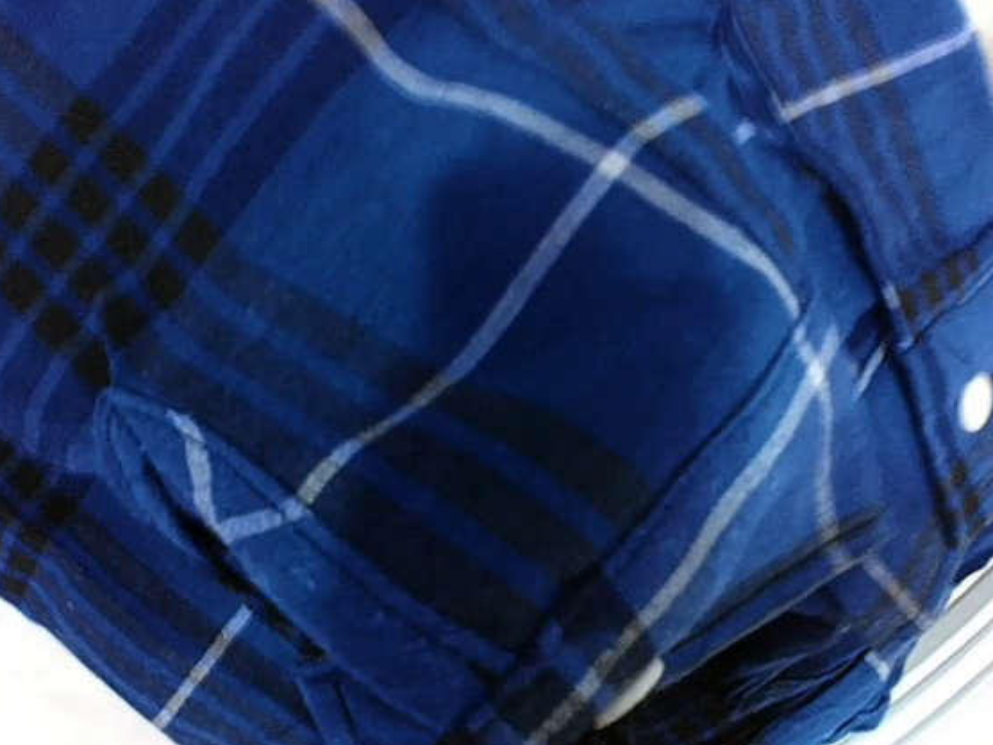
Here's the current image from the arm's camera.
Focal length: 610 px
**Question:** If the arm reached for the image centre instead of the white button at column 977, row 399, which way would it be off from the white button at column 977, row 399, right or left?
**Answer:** Left.

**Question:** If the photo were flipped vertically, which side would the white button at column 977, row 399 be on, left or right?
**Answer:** Right.

